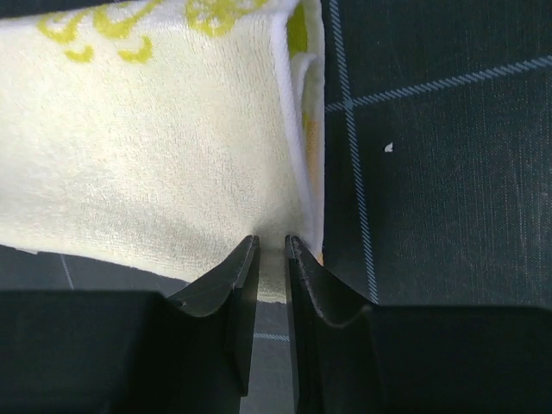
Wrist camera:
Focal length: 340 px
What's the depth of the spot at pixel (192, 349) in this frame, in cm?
About 4.9 centimeters.
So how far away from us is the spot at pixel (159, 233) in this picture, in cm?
Approximately 16.6 centimeters.
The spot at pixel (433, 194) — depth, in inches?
I'd say 5.1 inches.
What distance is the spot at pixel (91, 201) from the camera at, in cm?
18.0 centimeters.
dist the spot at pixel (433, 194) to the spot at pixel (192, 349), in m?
Around 0.110 meters.
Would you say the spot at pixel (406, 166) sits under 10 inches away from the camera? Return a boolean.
true
